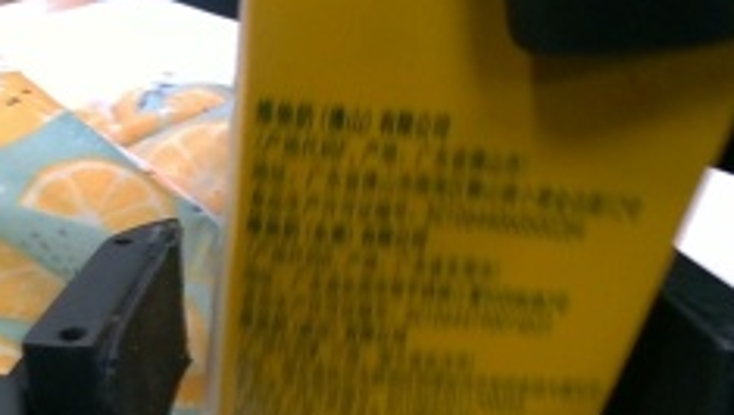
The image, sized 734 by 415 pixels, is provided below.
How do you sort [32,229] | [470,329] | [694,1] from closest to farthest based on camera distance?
[694,1] < [470,329] < [32,229]

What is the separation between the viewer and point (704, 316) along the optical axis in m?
0.086

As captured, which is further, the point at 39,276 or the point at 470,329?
the point at 39,276

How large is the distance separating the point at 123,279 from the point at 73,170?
0.084 metres

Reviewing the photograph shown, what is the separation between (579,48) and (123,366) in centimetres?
6.3

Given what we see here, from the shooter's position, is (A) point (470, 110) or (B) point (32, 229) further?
(B) point (32, 229)

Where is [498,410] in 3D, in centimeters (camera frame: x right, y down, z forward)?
(1.3, 2.0, 6.6)

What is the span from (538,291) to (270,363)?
0.082 feet

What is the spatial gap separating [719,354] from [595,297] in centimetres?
2.9

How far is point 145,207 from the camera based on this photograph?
0.542 feet

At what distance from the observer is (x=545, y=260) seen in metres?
0.061

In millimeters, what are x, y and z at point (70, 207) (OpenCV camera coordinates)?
(-72, 0, 158)

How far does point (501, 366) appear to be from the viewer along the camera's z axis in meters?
0.064

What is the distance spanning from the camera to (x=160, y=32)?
50.3 cm

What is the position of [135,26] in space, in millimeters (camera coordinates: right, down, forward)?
(-175, -136, 508)

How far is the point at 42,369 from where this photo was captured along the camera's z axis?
0.243 feet

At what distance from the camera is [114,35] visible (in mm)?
486

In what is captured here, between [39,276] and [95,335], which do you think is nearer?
[95,335]

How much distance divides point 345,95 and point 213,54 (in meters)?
0.454

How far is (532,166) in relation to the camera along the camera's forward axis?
0.056m

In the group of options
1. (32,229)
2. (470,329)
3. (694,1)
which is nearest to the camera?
(694,1)

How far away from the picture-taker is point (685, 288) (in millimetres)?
94
